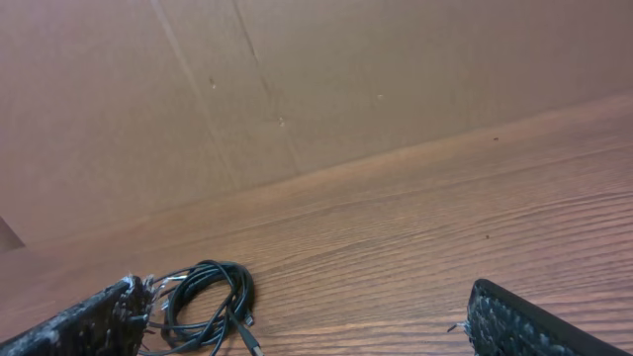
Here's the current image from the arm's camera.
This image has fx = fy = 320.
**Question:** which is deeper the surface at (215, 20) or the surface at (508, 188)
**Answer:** Between the surface at (215, 20) and the surface at (508, 188), the more distant from the lens is the surface at (215, 20).

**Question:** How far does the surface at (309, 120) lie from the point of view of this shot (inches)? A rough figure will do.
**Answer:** The surface at (309, 120) appears at a camera distance of 24 inches.

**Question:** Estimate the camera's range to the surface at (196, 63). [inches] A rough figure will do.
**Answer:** The surface at (196, 63) has a depth from the camera of 23 inches.

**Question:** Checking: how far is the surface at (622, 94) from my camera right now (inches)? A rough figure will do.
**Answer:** The camera is separated from the surface at (622, 94) by 20 inches.

